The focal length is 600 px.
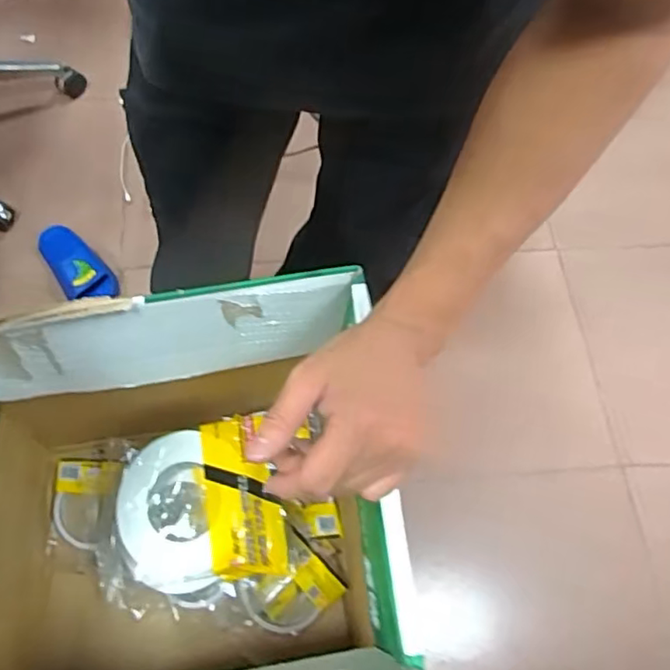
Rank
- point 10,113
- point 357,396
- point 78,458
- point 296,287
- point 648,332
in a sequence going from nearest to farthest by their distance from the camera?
point 357,396, point 296,287, point 78,458, point 10,113, point 648,332

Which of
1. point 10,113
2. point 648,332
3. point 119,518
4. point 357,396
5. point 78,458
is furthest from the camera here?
point 648,332

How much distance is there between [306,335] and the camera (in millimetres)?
535

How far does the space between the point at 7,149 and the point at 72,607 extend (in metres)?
1.120

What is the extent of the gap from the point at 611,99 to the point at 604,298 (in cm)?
194.5

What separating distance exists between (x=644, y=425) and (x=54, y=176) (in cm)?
185.5

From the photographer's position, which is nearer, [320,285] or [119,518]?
[320,285]

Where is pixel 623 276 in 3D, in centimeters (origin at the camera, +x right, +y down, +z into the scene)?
(98.5, -20.5, 217.4)

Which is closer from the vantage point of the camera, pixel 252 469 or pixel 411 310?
pixel 411 310

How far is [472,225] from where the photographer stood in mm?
393

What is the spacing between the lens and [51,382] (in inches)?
19.72

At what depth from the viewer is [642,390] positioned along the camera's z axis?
2022 mm

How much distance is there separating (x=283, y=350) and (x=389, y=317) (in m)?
0.180

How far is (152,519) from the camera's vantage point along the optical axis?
0.630 m

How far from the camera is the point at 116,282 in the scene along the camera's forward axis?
1281mm

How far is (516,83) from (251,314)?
0.248 metres

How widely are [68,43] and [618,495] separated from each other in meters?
1.812

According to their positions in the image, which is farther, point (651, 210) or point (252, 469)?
point (651, 210)

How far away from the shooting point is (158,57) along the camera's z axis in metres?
0.502

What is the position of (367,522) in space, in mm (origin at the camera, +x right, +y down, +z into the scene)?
(24, 151, 493)

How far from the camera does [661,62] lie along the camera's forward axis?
37.1cm

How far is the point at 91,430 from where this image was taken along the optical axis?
2.376 feet

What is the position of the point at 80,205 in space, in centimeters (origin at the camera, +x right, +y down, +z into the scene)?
(-65.0, -32.9, 148.1)
